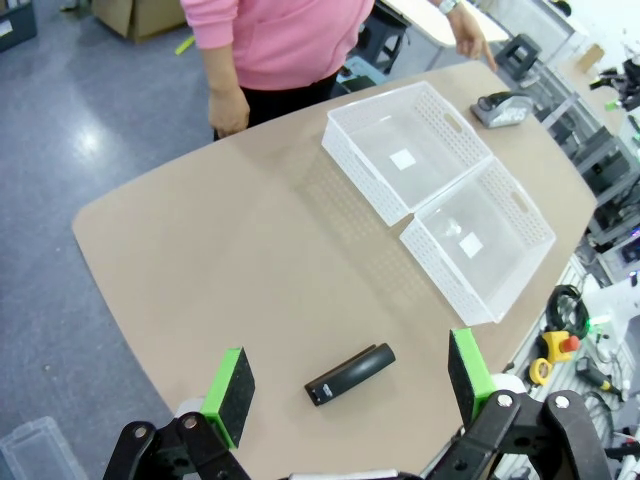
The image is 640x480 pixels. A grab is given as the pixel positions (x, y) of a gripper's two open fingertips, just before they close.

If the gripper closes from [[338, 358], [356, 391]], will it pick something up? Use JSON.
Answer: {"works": true}

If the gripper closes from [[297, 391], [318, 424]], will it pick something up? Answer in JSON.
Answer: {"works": false, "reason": "slips"}

